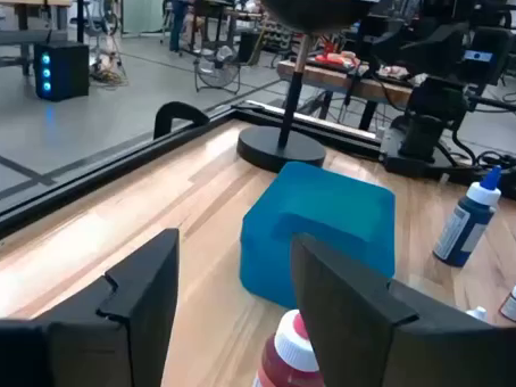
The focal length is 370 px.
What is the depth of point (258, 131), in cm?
66.4
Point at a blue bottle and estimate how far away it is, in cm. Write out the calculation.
Pixel: (474, 211)
Edge pixels: (445, 261), (499, 167)
Apparent size = √((499 − 445)² + (261 − 167)²) = 108 px
Real size ≈ 11.7 cm
Distance from the camera = focal length × real size / apparent size = 370 × 11.7 / 108 = 40.1 cm
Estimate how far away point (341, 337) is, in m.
0.077
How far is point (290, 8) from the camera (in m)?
0.491
